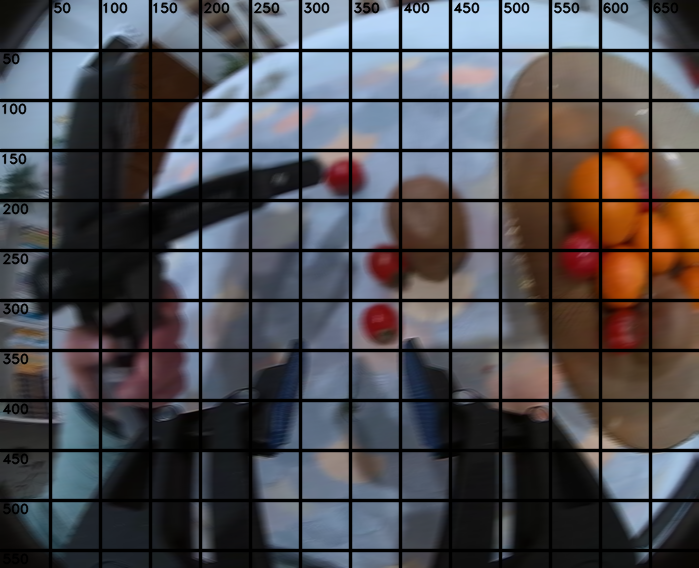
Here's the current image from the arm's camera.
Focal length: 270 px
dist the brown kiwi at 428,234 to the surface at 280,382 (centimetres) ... 10.5
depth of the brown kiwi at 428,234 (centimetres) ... 14.0
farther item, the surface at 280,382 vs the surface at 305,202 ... surface at 305,202
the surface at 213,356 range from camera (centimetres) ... 25.1
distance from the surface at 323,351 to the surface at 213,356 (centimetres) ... 13.5
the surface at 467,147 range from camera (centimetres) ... 17.8
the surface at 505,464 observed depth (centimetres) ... 13.1
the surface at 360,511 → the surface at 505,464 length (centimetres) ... 12.2
